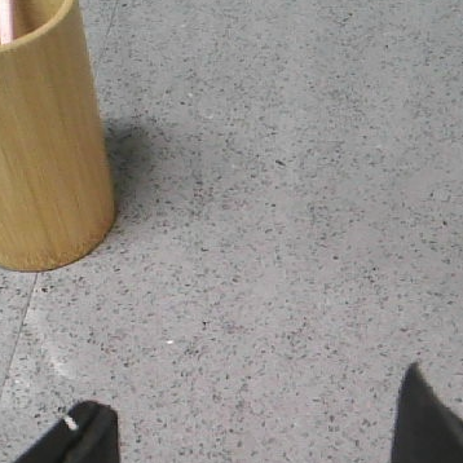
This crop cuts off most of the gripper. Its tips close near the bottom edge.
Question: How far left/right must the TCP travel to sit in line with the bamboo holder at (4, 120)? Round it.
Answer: 4 in to the left, roughly.

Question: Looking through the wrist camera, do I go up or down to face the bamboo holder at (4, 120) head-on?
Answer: Up, in the image.

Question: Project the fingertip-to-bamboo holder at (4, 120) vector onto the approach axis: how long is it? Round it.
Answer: 6 in along the approach axis.

